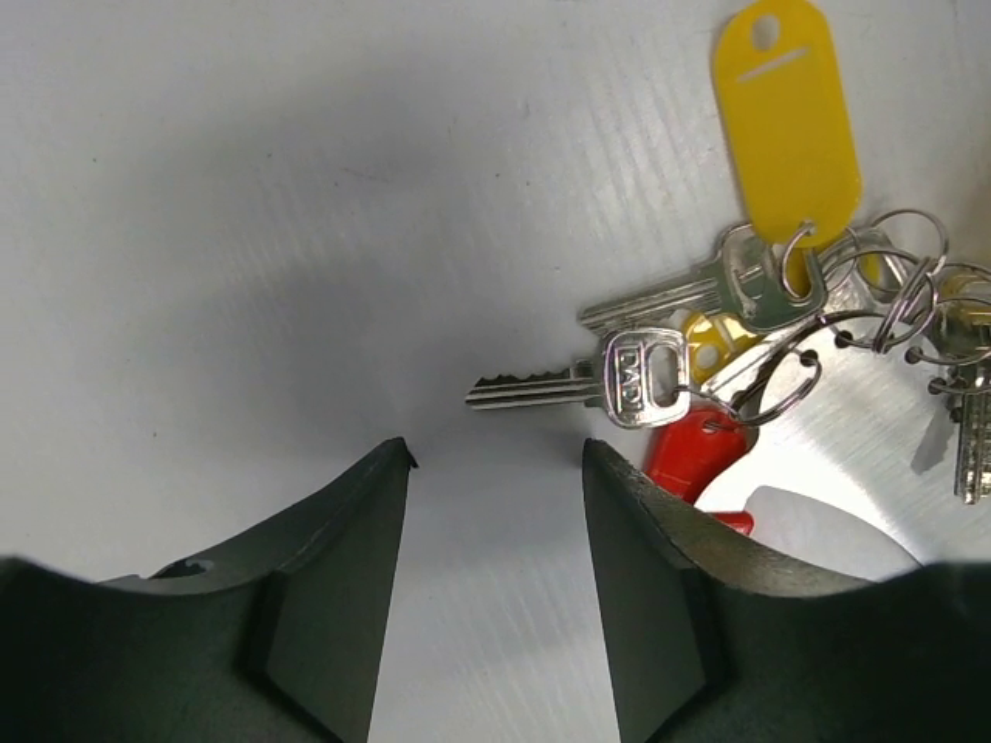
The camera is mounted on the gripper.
Question: If the picture were rotated 270 degrees clockwise, would the silver key @ <617, 383> appear below or above the yellow tag @ <779, 89>?
Answer: Below.

Question: If the yellow tag @ <779, 89> were in the middle of the frame, which direction, right or left, would the camera turn to put the silver key @ <617, 383> there instead?
Answer: Left.

